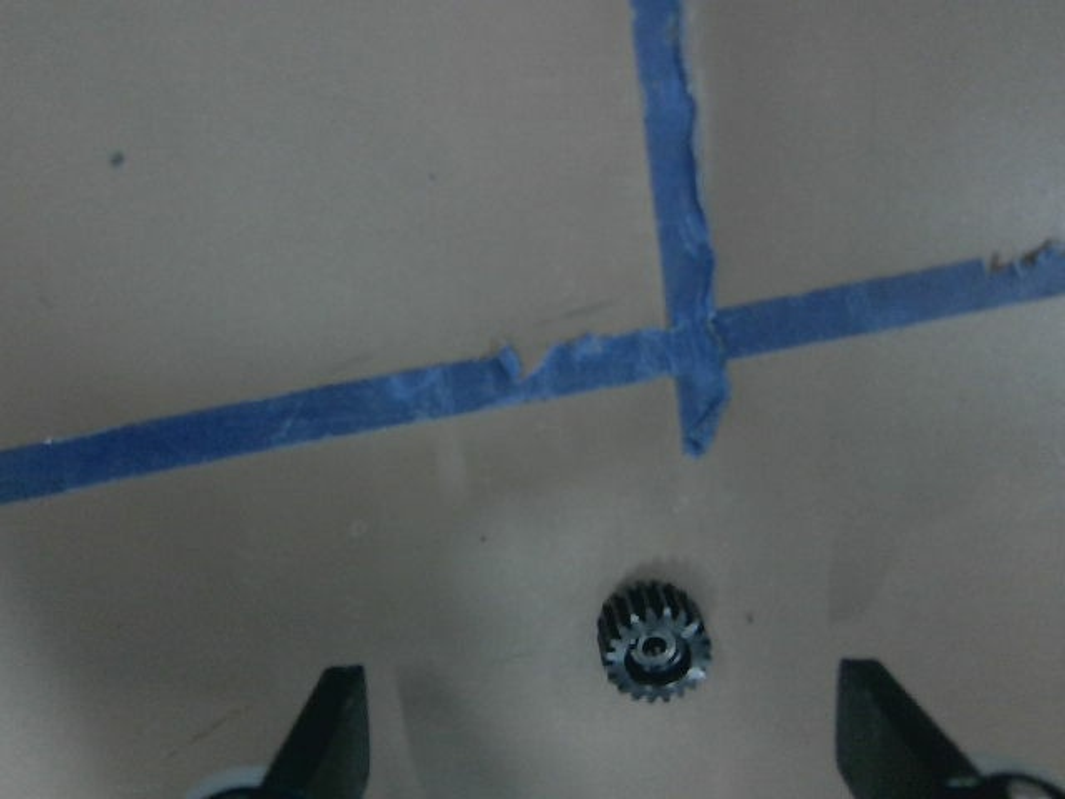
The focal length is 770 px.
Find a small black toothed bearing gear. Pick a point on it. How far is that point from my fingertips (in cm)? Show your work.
Where the fingertips would meet: pixel (596, 678), depth ≈ 16.0 cm
Small black toothed bearing gear: pixel (653, 633), depth ≈ 15.4 cm
Ahead = object depth - fingertip depth = 15.4 - 16.0 = -0.6 cm
Right of the fingertips ≈ 1.1 cm
Down from the fingertips ≈ -1.1 cm
Total distance = sqrt(ahead^2 + right^2 + down^2) = sqrt((-0.6)^2 + 1.1^2 + (-1.1)^2) = 1.7 cm
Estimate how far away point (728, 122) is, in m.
0.133
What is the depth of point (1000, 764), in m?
0.179
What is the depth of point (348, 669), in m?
0.143
